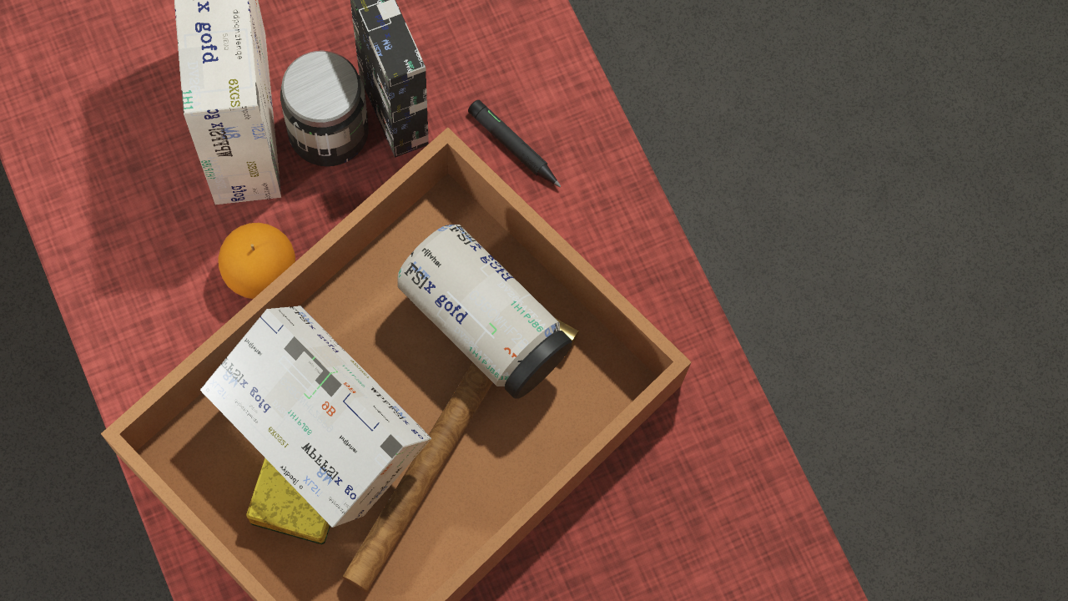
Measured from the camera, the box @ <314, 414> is one hundred fifty-three centimetres away.
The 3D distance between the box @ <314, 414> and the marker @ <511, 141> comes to thirty-four centimetres.
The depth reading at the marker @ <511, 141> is one hundred seventy-one centimetres.
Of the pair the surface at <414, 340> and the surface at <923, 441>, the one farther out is the surface at <923, 441>.
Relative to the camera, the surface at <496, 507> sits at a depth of one hundred sixty-two centimetres.
